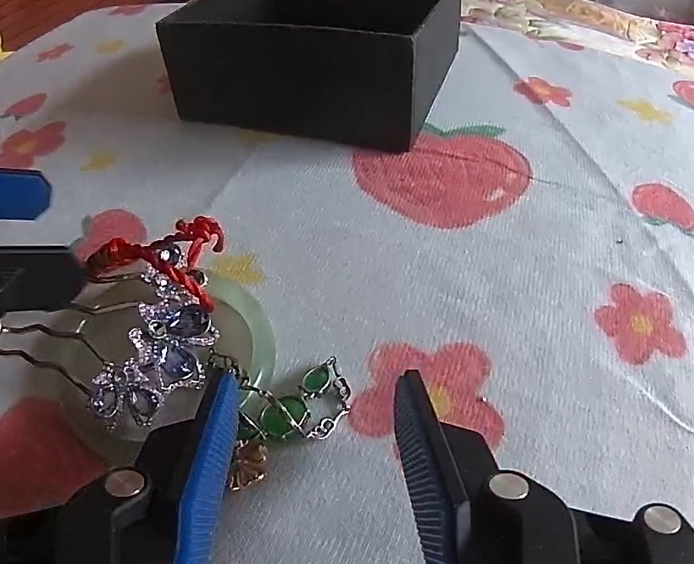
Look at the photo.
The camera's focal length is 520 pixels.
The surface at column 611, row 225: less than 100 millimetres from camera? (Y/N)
N
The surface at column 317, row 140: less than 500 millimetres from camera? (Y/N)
Y
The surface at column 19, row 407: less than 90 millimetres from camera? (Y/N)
N
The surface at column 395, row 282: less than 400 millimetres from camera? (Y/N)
Y
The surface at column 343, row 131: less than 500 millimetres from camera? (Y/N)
Y
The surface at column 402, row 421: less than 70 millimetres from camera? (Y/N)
N
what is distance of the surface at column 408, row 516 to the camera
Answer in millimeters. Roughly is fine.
124
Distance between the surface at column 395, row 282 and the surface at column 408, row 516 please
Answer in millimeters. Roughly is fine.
81
